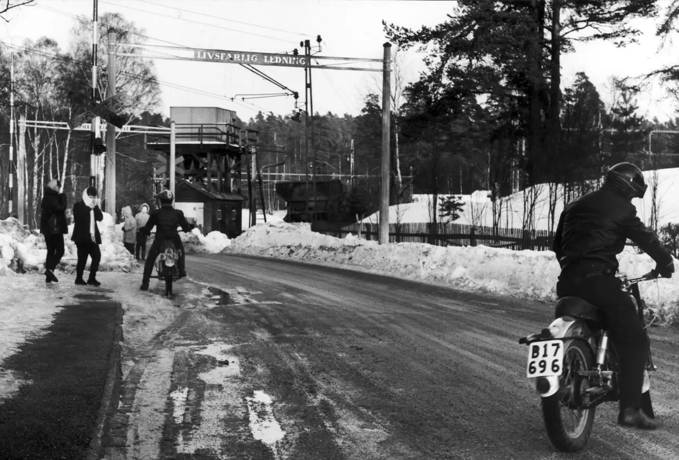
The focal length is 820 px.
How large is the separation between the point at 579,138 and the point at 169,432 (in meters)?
22.1

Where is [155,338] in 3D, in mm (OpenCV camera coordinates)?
(-2220, 1310, 9883)

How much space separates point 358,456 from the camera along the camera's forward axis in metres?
4.91

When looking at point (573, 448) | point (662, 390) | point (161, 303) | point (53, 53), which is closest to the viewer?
point (573, 448)

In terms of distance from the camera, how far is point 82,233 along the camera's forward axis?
15.5 m

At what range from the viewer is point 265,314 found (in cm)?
1215

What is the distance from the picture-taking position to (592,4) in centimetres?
3462

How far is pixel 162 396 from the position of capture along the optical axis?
6.57 metres

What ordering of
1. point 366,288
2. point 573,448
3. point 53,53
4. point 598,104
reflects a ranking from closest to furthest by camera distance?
point 573,448
point 366,288
point 598,104
point 53,53

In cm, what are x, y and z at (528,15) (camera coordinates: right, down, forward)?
(761, -862, 3297)

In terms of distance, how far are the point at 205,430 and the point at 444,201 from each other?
33.7 meters

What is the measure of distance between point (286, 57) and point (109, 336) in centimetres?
1624

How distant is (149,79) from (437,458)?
55337 mm

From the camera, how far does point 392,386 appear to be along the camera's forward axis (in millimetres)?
7020

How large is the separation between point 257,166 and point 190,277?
48.1 meters

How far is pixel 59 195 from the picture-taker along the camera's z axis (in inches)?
618

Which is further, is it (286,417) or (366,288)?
(366,288)

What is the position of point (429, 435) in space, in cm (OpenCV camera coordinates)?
(60, 136, 543)

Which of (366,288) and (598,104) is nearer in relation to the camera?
(366,288)

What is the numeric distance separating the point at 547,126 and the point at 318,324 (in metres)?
24.2

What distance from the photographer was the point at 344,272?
22.3 metres

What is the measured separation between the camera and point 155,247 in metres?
14.9

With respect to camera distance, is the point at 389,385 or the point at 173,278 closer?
the point at 389,385
